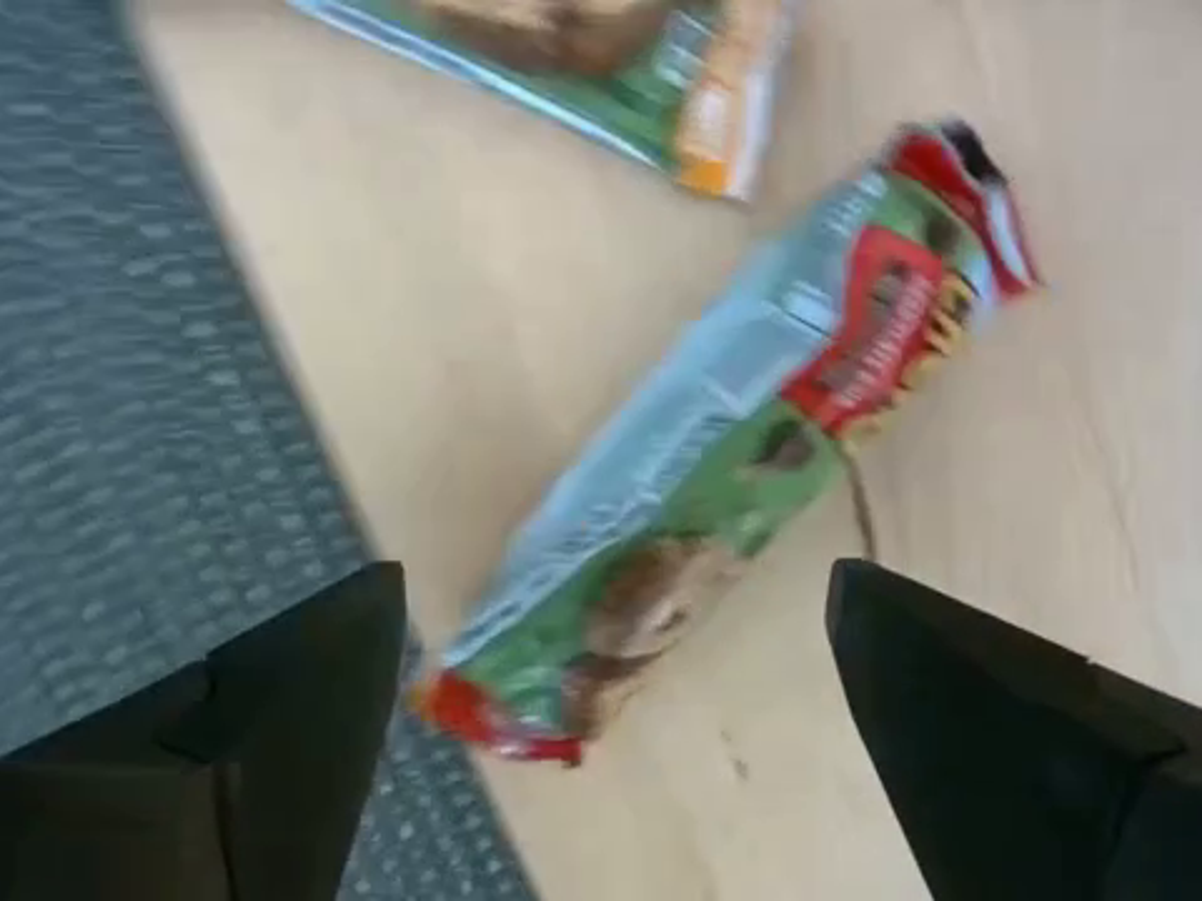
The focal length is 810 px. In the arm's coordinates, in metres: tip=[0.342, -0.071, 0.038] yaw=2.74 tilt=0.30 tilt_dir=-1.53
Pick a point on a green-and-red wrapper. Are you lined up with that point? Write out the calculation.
Green-and-red wrapper: at (722, 489)
Spot straight below the gripper: (629, 562)
Gap right in the picture ~ 0.015 m
Gap up in the picture ~ 0.012 m
Picture right, in the arm's axes = (cos(yaw), sin(yaw)) = (cos(2.74), sin(2.74)) = (-0.920, 0.391)
Picture up, in the arm's axes = (-sin(yaw), cos(yaw)) = (-0.391, -0.920)
Move = gap right * picture right + gap up * picture up = 0.015 * (-0.920, 0.391) + 0.012 * (-0.391, -0.920) = (-0.018, -0.005) m
New position = tip + move = (0.342, -0.071) + (-0.018, -0.005) = (0.324, -0.076) m
Length of the move = sqrt((-0.018)**2 + (-0.005)**2) = 0.019 m
Lined up (within 0.02 m)? 0.019 < 0.02, so yes
